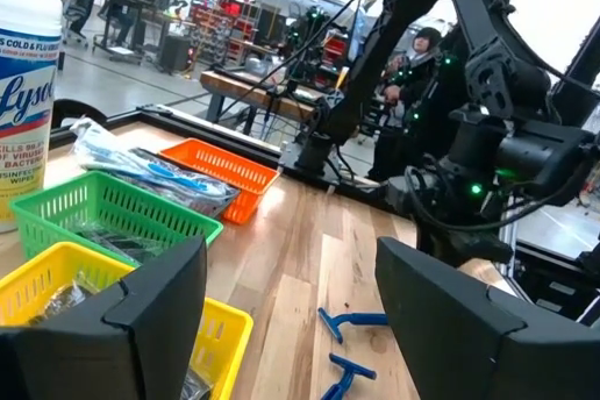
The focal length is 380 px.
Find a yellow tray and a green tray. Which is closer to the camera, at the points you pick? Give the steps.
Yellow tray: pixel (11, 301), depth ≈ 23.7 cm
Green tray: pixel (97, 198), depth ≈ 40.2 cm
Compare the depths: 23.7 < 40.2
Closer to the camera: yellow tray
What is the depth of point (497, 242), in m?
0.392
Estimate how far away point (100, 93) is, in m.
2.843
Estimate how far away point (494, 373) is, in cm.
6.1
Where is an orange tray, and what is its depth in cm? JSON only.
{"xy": [205, 157], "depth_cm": 61.0}
